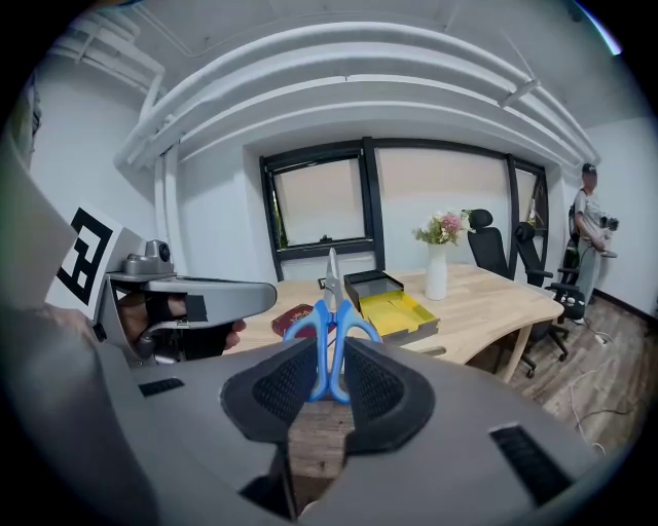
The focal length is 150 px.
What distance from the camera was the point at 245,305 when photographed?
0.111 metres

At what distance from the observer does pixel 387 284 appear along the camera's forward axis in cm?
67.0

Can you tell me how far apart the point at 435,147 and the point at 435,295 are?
54.98 inches

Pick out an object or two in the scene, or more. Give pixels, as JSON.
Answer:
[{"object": "scissors", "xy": [332, 307]}]

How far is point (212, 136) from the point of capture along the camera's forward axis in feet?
2.865

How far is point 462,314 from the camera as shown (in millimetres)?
442

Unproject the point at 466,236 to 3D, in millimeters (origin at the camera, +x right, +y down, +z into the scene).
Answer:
(1280, -239, 1185)

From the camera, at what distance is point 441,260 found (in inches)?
21.33

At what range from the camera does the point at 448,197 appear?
46.26 inches

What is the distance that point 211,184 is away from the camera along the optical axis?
3.299 feet

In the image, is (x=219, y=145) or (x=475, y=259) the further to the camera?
(x=219, y=145)

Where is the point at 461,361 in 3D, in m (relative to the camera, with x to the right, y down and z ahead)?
(0.324, 0.247, 0.278)

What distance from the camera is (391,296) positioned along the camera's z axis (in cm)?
61.6

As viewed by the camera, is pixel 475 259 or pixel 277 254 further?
pixel 277 254

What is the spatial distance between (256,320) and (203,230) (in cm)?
104.8

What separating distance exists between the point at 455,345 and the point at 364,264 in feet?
3.504

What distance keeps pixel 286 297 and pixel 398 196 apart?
120.3 cm
